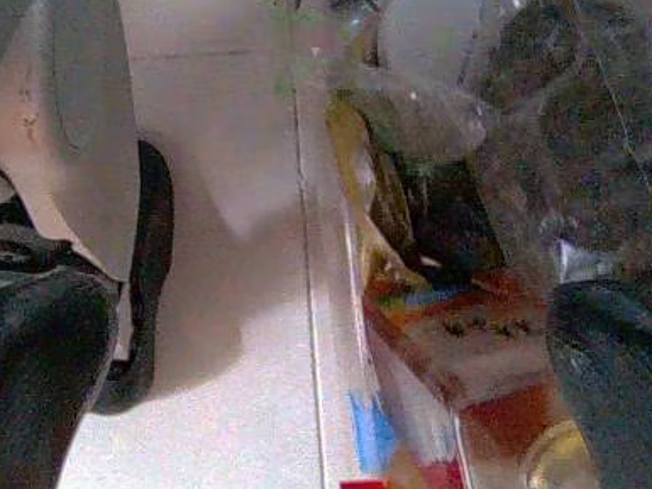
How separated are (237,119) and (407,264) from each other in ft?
0.95

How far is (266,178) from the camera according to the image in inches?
22.95

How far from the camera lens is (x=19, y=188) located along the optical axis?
0.691ft

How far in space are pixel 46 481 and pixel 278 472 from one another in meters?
0.51

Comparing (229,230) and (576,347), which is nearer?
(576,347)

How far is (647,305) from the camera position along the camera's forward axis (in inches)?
3.46

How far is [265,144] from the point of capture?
1.908 feet

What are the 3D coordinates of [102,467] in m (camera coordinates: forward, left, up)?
(0.544, 0.180, -0.179)

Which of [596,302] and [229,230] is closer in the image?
[596,302]

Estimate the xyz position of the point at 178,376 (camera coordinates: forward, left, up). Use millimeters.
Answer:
(567, 123, -110)

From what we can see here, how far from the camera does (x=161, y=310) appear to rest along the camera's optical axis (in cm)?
56.9

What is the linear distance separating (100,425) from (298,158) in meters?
0.27

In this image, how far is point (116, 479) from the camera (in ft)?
1.79

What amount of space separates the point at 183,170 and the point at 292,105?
107 millimetres

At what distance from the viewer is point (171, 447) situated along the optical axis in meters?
0.55

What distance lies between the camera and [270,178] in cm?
58.3

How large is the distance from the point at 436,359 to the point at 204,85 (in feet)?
1.26

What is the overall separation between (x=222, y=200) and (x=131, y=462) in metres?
0.23

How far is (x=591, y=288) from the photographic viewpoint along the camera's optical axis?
9.7cm

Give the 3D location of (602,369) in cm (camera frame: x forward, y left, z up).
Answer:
(9.1, -3.6, -1.6)
